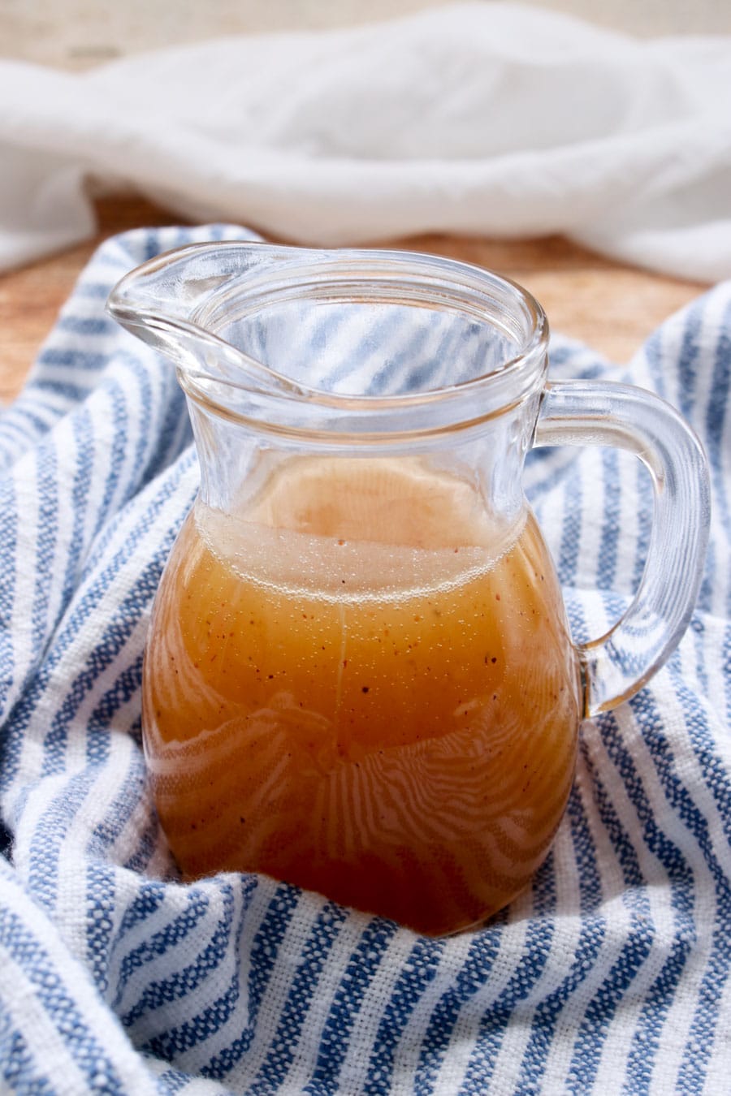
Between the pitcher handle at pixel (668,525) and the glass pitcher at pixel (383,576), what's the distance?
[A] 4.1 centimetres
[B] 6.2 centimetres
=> B
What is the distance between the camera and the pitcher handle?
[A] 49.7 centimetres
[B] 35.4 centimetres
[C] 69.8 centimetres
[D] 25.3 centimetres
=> B
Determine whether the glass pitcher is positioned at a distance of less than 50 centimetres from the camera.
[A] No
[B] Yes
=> B
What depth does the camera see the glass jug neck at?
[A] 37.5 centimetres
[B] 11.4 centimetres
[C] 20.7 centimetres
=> A
